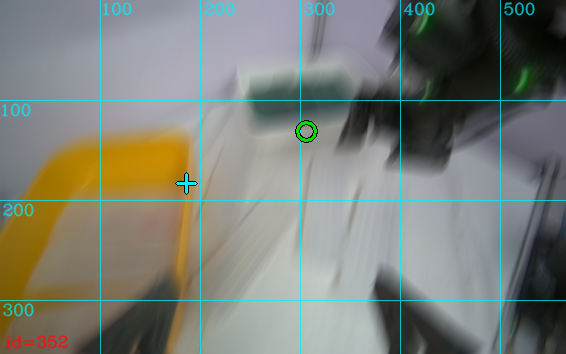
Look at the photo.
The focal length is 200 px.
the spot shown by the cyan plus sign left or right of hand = Left
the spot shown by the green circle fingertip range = 39.0cm
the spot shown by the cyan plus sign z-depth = 33.3cm
